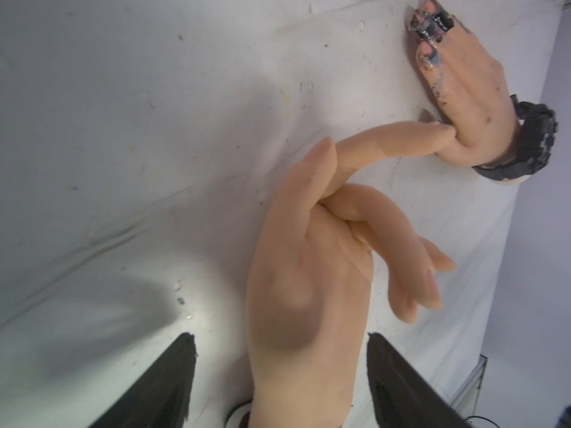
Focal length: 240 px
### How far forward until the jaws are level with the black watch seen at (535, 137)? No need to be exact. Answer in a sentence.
That'd be 6 inches.

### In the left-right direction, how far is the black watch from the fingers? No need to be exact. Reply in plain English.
9 inches to the right to line up with the black watch.

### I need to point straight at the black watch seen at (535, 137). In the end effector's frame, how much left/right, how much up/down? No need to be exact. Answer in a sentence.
The sideways and vertical offset from the gripper's axis to the black watch seen at (535, 137) is 9 inches to the right and 2 inches up.

